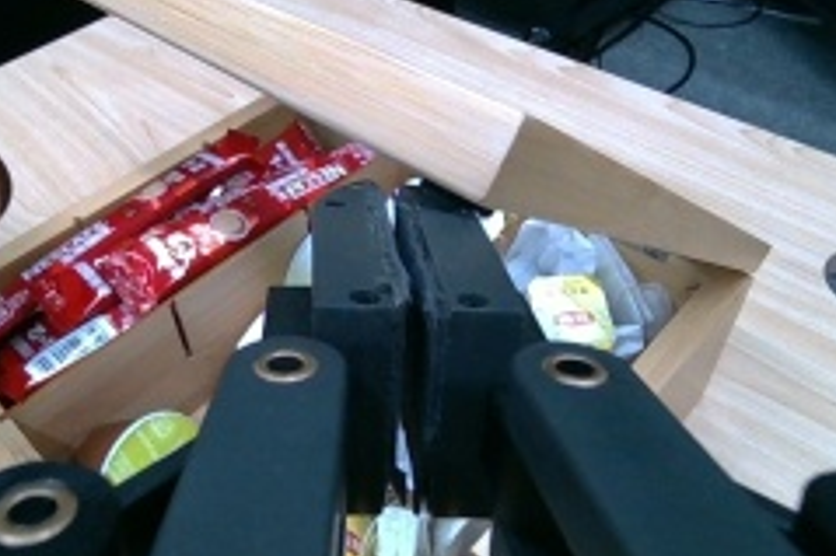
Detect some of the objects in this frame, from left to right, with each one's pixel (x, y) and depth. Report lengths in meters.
1. red snack packet: [68, 295], 0.284 m
2. red snack packet: [148, 267], 0.289 m
3. yellow snack packet: [568, 309], 0.285 m

